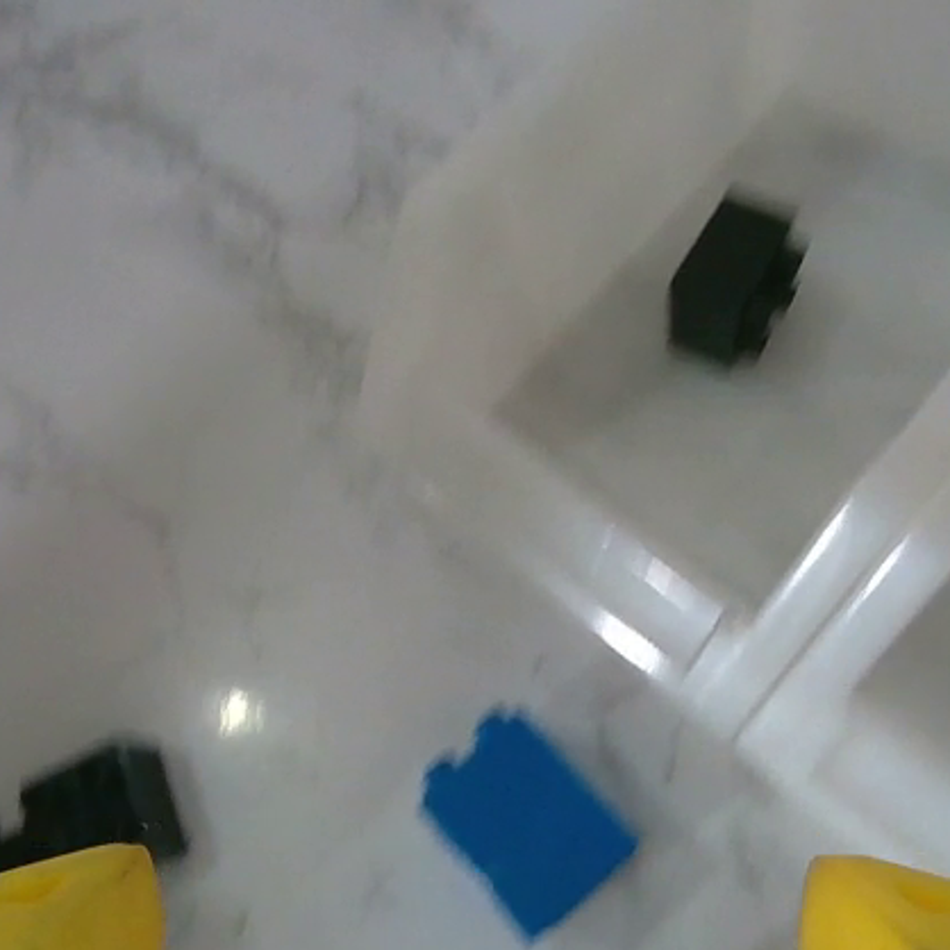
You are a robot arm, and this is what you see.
Comparing distances from the fingertips to the black square lego at (x=735, y=282) and to the blue lego at (x=517, y=812), the shorter one belongs to the blue lego.
